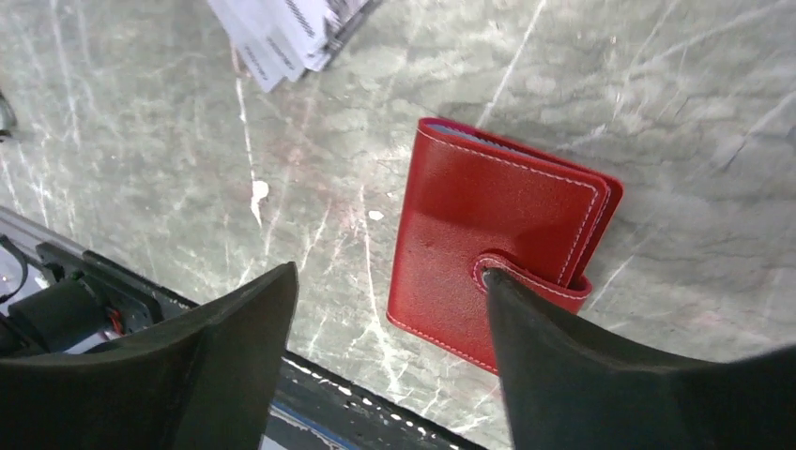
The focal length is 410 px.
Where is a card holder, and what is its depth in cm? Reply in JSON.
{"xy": [510, 208], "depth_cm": 14.6}
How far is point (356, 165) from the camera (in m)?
0.20
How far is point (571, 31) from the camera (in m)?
0.13
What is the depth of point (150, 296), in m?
0.37
